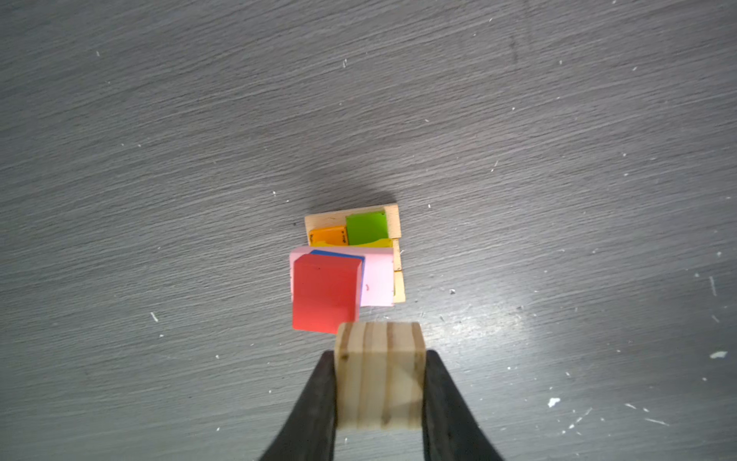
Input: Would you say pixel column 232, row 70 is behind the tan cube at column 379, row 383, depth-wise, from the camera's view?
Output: yes
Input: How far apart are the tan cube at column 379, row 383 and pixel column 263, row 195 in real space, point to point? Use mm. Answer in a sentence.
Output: The real-world distance between the tan cube at column 379, row 383 and pixel column 263, row 195 is approximately 181 millimetres.
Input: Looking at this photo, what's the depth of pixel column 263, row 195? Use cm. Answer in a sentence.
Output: Pixel column 263, row 195 appears at a camera distance of 21.7 centimetres.
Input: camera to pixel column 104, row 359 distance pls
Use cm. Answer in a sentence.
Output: Measured from the camera, pixel column 104, row 359 is 24.7 centimetres away.
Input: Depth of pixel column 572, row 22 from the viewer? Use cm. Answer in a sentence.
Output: In camera coordinates, pixel column 572, row 22 has a depth of 18.7 centimetres.
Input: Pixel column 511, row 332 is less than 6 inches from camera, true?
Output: no
